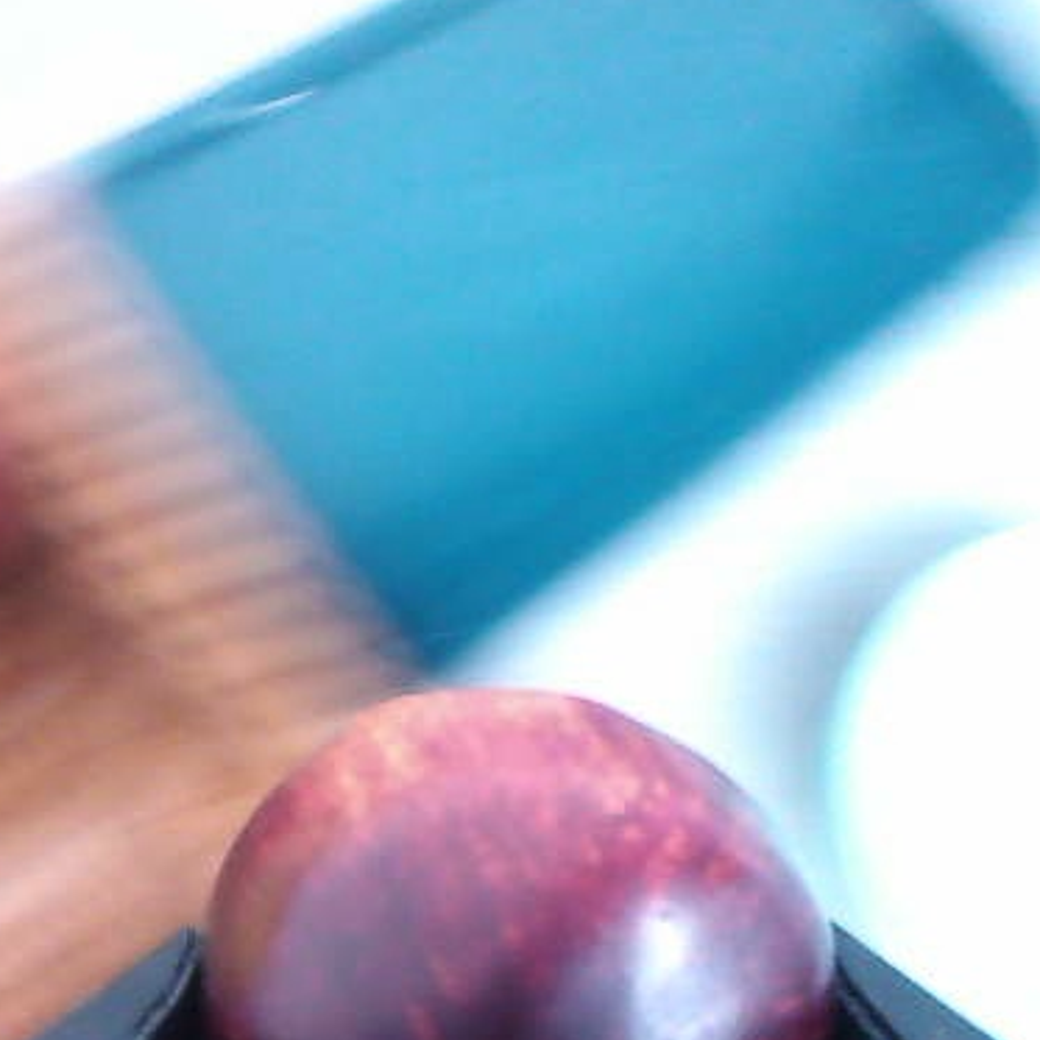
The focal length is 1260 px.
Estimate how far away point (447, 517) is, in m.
0.31
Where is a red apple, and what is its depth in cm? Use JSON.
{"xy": [520, 991], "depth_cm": 8.9}
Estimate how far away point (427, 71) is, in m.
0.34
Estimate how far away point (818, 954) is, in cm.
10.3
